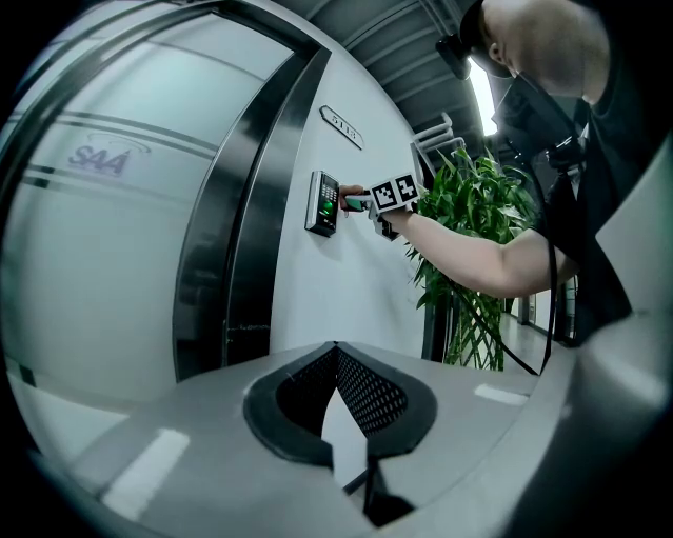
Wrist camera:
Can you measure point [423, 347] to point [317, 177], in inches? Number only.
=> 50.8
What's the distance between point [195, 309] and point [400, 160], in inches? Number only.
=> 53.1
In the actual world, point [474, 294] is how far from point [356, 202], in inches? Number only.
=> 23.8
